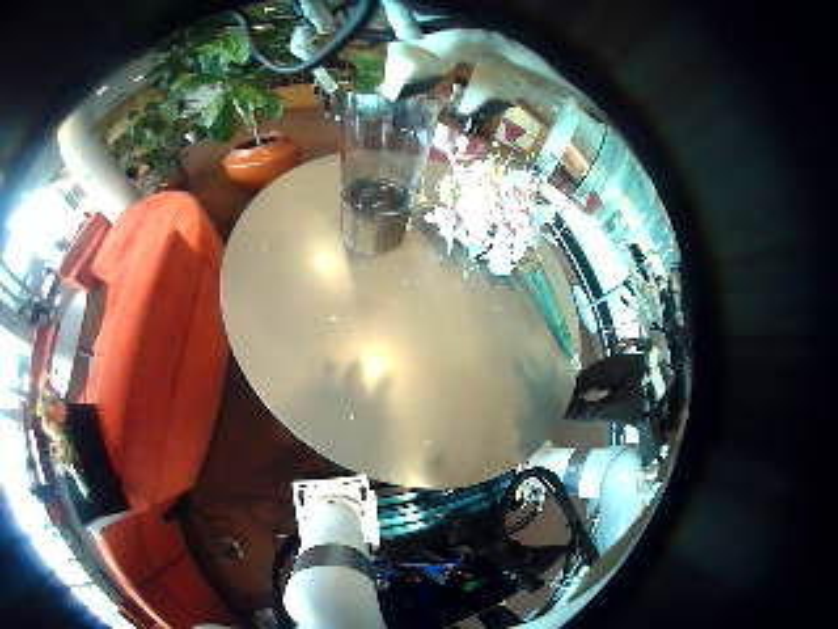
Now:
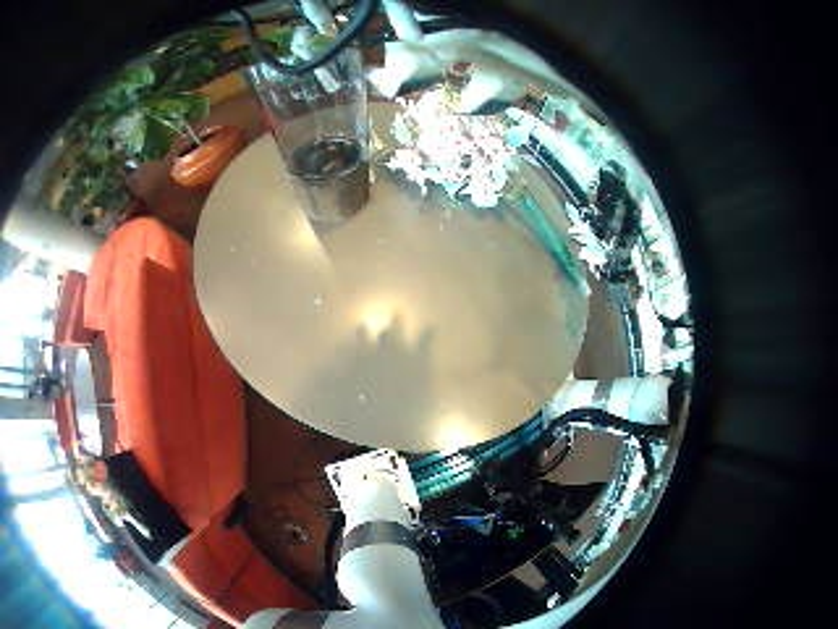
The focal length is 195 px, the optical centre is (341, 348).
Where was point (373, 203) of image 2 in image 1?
[402, 248]
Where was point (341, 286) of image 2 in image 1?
[356, 313]
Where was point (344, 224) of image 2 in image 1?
[373, 258]
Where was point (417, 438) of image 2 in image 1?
[393, 473]
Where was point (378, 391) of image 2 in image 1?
[366, 418]
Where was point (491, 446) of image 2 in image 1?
[459, 498]
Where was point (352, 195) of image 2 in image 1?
[387, 236]
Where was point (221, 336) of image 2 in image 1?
[229, 325]
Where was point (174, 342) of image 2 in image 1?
[172, 318]
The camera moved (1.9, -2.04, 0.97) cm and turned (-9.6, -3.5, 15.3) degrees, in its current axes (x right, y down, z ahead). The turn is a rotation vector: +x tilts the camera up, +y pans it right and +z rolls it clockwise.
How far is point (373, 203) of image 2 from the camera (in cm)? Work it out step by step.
Match in image 1: (402, 248)
Lens distortion: too large to triangulate
Estimated depth ≈ 28.2 cm
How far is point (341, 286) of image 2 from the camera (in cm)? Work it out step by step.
Match in image 1: (356, 313)
Lens distortion: small
Corrected for the turn = (356, 313) rotated by (9.6, 3.5, -15.3) degrees = (354, 273)
Parallax in x = 354 - 341 = 13 px
Pixels from centre = 354 - 341 = 13 px
Depth = (focal length * move right - pixels from centre * move ahead) / parallax = (195 * 1.9 - 13 * 0.97) / 13 = (370.5 - 12.61) / 13 = 357.89 / 13 = 27.5 cm
